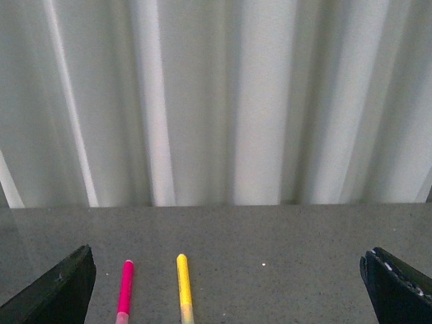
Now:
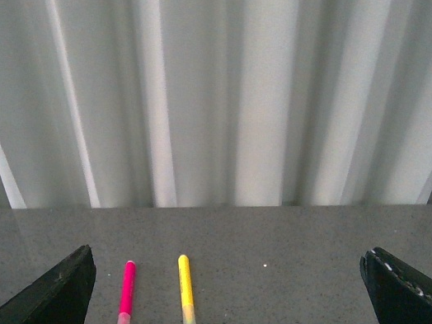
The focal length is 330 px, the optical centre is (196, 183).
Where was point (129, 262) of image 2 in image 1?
[128, 261]
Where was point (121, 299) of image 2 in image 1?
[119, 299]
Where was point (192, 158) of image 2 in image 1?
[190, 157]
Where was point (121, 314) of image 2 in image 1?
[119, 314]
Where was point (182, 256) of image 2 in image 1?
[181, 255]
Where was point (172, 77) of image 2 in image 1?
[170, 75]
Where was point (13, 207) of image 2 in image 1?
[11, 206]
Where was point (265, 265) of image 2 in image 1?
[263, 264]
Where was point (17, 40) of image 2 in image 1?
[14, 39]
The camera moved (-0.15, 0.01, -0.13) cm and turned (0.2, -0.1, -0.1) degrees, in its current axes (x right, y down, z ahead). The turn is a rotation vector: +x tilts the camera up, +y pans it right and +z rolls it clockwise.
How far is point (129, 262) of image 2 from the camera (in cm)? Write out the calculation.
Same point in image 1: (128, 261)
Lens distortion: small
Without the rotation = (128, 261) rotated by (-0.2, 0.1, 0.1) degrees = (128, 262)
Parallax in x = 128 − 129 = -1 px, too small to triangulate
Depth ≈ 50.0 cm
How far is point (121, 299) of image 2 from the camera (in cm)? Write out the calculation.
Same point in image 1: (119, 299)
Lens distortion: small
Without the rotation = (119, 299) rotated by (-0.2, 0.1, 0.1) degrees = (119, 300)
Parallax in x = 119 − 121 = -2 px, too small to triangulate
Depth ≈ 43.9 cm
